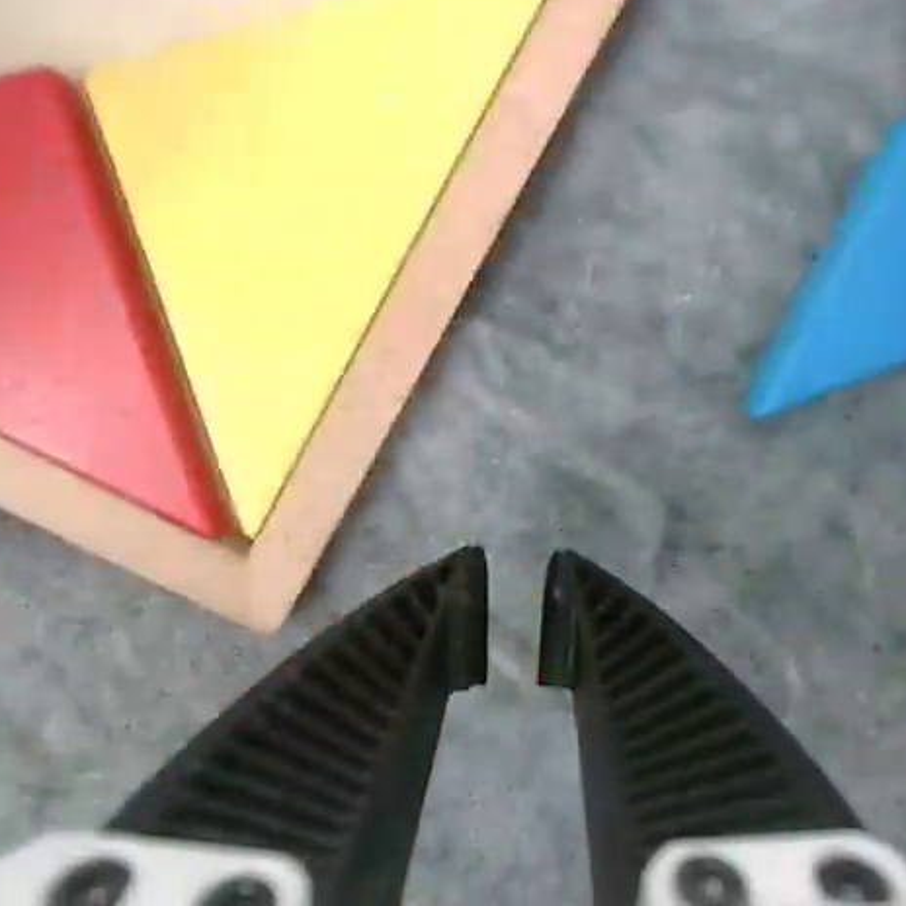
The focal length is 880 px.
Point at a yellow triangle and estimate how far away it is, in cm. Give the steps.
Pixel: (286, 153)
Edges: (86, 81), (404, 253)
Size in the image = √((404 - 86)² + (253 - 81)²) = 362 px
Physical size ≈ 4.9 cm
Depth = focal length · physical size / size in the image = 880 · 4.9 / 362 = 11.9 cm
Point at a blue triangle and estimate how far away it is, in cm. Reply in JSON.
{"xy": [871, 305], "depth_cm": 13.4}
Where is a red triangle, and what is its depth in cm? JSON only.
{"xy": [34, 329], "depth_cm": 12.5}
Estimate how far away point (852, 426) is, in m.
0.145
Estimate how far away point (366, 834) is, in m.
0.083
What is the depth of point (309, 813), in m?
0.081
